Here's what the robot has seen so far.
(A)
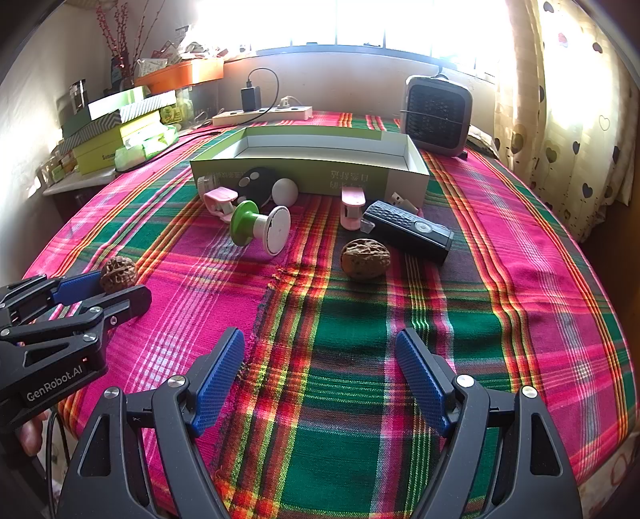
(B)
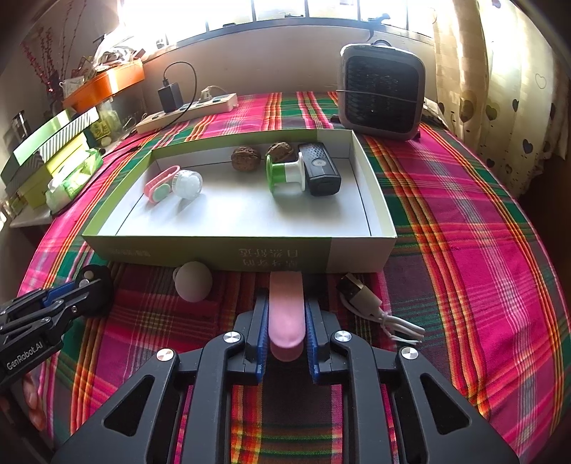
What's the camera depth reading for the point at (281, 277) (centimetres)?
It's roughly 11.7cm from the lens.
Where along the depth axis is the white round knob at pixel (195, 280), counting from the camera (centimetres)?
12.0cm from the camera.
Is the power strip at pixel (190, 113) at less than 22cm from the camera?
No
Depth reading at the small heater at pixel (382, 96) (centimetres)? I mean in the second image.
Approximately 20.9cm.
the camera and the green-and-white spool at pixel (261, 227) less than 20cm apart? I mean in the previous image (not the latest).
Yes
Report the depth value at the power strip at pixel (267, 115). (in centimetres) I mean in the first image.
Somewhere near 49.4cm.
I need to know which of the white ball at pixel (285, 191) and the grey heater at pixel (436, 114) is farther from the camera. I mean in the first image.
The grey heater sits farther back.
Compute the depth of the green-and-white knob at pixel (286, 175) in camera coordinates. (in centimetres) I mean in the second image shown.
Estimated at 17.4cm.
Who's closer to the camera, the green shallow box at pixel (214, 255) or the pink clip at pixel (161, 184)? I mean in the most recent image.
Going with the green shallow box.
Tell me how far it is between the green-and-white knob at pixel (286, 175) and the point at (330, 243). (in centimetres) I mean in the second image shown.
About 8.5cm.
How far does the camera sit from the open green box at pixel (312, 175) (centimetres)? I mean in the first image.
Roughly 20.9cm from the viewpoint.
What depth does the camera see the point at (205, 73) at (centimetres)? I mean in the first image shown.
47.7cm, roughly.
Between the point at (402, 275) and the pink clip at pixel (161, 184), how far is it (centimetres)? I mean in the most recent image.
Looks like 23.0cm.
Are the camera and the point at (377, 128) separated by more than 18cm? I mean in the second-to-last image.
Yes
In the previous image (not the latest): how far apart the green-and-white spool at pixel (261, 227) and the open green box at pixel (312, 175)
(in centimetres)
8.7cm
